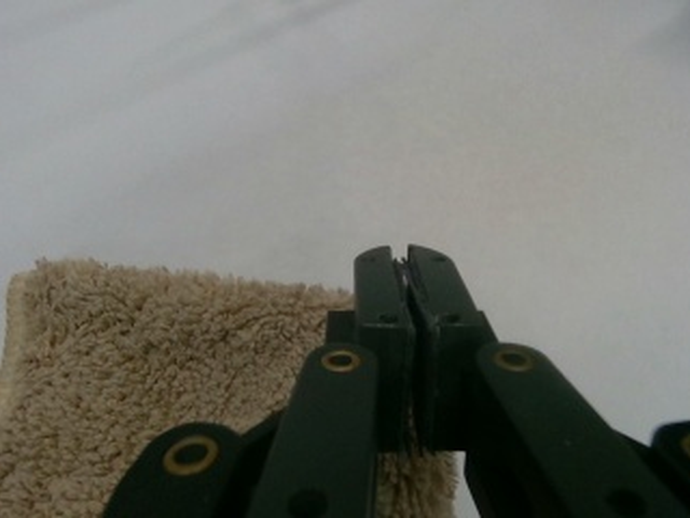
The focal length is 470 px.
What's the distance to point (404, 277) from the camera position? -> 9.8 cm
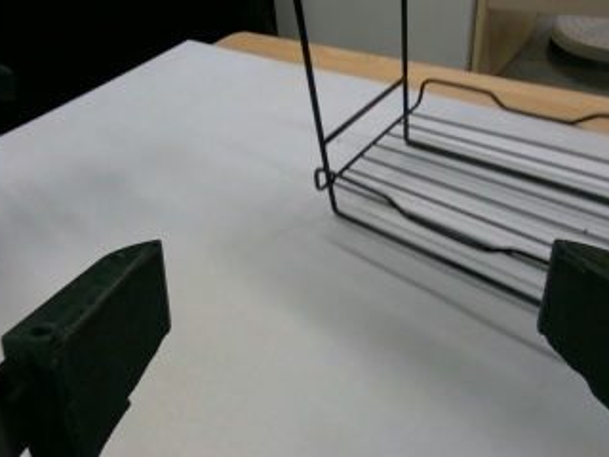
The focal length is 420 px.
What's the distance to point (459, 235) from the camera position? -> 28.1 cm
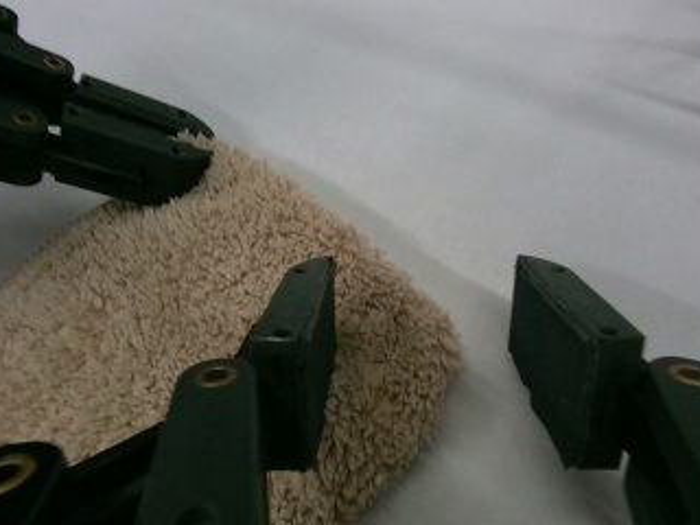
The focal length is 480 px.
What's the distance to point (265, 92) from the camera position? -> 18.5 cm
